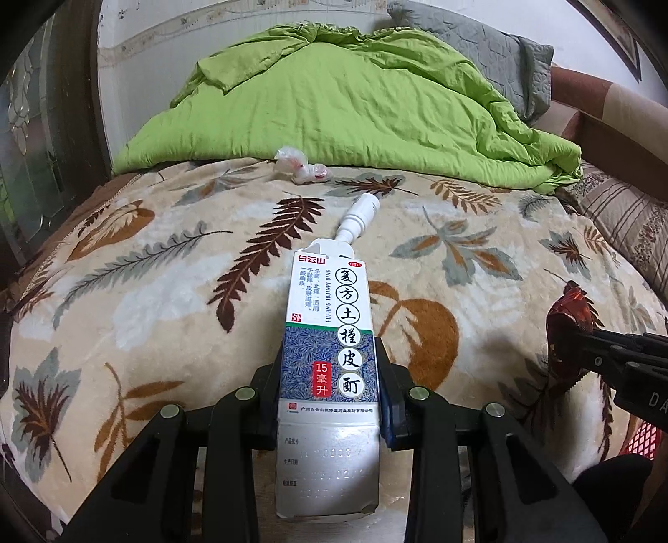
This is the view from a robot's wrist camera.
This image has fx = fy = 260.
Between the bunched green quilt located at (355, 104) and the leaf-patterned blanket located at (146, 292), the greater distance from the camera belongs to the bunched green quilt.
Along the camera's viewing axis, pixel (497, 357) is 0.158 metres out.
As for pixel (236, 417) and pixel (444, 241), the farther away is pixel (444, 241).
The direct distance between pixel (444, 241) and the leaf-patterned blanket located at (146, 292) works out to 0.325 metres.
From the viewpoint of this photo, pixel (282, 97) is 0.445 metres away.
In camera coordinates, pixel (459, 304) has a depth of 0.202 metres.
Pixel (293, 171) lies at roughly 0.376 metres from the camera.
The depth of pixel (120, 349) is 0.143 metres.
